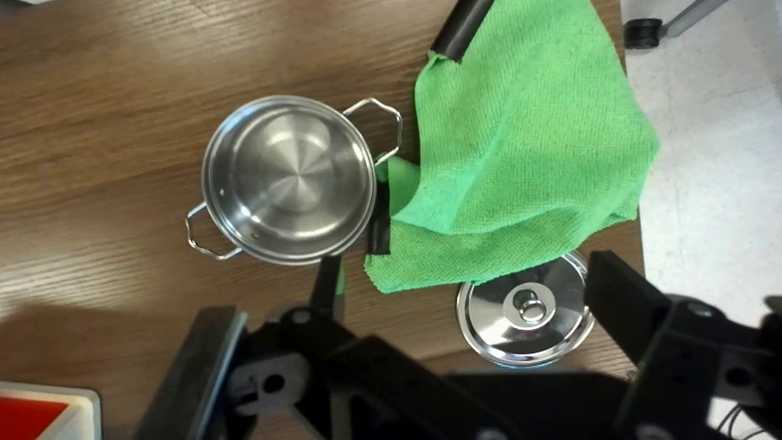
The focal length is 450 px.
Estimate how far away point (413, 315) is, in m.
0.32
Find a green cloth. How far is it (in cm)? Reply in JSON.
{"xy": [539, 139], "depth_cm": 27.3}
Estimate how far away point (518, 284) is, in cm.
31.4
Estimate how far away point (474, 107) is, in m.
0.24
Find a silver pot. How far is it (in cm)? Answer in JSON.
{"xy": [289, 184], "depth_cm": 29.2}
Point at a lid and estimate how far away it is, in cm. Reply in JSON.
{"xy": [522, 313], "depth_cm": 31.9}
